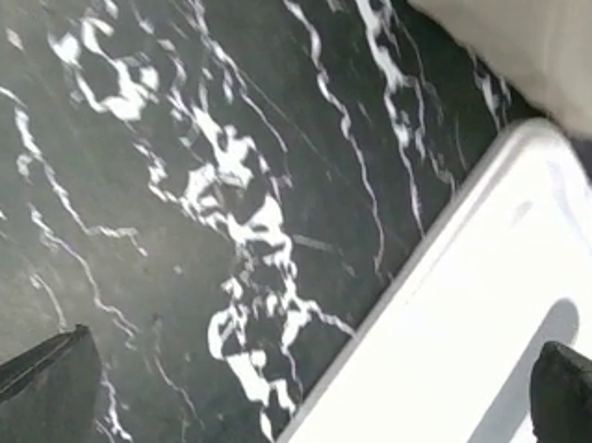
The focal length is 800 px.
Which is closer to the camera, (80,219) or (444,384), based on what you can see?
(80,219)

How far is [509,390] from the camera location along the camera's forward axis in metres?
0.45

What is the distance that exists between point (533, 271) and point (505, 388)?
0.07 m

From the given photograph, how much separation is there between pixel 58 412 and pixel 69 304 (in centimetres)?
19.5

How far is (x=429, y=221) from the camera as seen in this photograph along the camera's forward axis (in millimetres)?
419

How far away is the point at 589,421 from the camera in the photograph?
111 millimetres

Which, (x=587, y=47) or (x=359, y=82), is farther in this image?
(x=359, y=82)

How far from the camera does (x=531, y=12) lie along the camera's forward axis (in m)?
0.33

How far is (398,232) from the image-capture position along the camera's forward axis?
408 mm

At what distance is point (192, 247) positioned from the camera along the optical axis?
34.3 centimetres

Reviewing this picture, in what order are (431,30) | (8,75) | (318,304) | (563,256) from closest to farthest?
1. (8,75)
2. (318,304)
3. (431,30)
4. (563,256)

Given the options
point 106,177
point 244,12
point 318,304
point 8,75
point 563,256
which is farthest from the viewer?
point 563,256

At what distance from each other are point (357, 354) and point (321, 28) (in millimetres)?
156

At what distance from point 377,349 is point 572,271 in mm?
148

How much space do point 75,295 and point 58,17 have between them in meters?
0.11

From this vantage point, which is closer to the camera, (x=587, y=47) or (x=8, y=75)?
(x=8, y=75)

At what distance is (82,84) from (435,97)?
0.606 ft

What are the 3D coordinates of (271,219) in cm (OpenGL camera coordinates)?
(-1.1, 0.1, -36.4)

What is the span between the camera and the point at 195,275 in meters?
0.34

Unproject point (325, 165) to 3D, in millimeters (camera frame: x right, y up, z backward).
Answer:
(14, 26, -378)

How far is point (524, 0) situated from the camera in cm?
32.2

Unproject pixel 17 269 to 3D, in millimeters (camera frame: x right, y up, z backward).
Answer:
(-104, -18, -302)

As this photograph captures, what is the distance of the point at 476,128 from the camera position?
432mm
